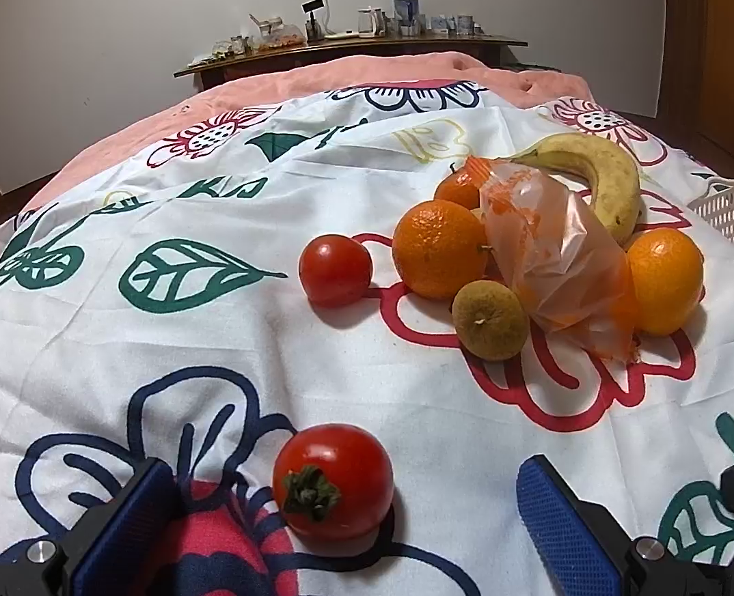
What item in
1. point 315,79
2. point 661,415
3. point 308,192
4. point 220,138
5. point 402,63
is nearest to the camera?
point 661,415

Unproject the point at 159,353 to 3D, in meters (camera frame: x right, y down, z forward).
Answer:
(-0.062, 0.016, 0.114)

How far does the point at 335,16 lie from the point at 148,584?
9.629 feet

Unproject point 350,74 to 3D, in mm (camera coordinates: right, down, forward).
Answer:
(-28, -496, 832)

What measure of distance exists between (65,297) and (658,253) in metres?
0.23

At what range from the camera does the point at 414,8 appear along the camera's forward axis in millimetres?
2023

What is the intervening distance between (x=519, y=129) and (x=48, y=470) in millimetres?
358

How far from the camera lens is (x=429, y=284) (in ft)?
0.52

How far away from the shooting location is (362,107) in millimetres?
433

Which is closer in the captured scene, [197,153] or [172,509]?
[172,509]

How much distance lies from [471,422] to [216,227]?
0.440ft

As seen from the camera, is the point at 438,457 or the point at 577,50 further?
the point at 577,50

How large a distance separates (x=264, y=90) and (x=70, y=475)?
1.06 metres

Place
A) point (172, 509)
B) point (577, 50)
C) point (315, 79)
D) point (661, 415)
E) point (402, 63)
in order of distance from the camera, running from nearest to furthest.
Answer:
point (172, 509) → point (661, 415) → point (402, 63) → point (315, 79) → point (577, 50)

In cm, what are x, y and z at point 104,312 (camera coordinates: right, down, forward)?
(-9.0, 0.3, 12.5)

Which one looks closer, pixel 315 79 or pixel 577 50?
pixel 315 79

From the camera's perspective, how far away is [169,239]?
158mm

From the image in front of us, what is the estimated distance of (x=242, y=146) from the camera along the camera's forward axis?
1.508 ft

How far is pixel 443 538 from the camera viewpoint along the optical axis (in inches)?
3.50

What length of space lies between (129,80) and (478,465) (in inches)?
129.28

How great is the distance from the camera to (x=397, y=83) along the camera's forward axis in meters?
0.47

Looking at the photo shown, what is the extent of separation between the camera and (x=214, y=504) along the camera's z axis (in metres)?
0.09

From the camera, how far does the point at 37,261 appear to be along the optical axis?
0.15m
